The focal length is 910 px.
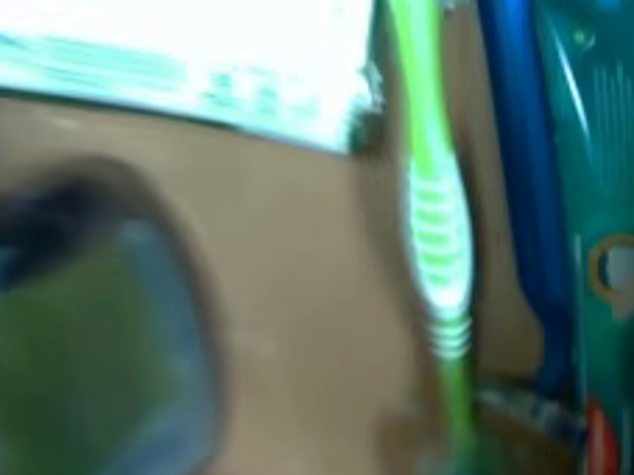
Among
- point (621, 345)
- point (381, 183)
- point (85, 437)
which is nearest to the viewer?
point (85, 437)

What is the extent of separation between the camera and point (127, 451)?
0.187 m

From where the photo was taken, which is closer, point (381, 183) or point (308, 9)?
point (308, 9)

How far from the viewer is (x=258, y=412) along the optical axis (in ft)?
0.801

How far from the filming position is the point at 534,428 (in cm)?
22.3

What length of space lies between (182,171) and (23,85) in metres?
0.041

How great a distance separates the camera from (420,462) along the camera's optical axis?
9.35 inches

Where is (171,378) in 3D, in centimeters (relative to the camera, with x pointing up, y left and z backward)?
(-3.1, 3.0, -21.1)

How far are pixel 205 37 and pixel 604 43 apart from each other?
3.27 inches

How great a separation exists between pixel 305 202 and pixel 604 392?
85 mm

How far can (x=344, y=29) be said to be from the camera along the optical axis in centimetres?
18.8

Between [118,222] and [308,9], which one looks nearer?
[308,9]

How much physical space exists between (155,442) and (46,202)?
58mm

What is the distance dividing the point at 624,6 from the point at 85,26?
111mm

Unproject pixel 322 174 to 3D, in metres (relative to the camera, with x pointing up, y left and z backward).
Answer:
(0.015, -0.002, -0.225)

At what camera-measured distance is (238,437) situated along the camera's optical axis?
0.810 feet

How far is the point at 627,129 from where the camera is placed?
0.624 ft

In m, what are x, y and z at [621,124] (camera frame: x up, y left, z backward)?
(0.025, -0.066, -0.190)

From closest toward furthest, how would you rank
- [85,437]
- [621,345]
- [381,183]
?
[85,437] < [621,345] < [381,183]

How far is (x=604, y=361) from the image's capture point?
0.653 ft

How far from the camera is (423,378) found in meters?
0.232

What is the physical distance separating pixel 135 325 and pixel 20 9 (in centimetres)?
6.8

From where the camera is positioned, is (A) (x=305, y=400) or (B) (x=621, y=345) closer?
(B) (x=621, y=345)
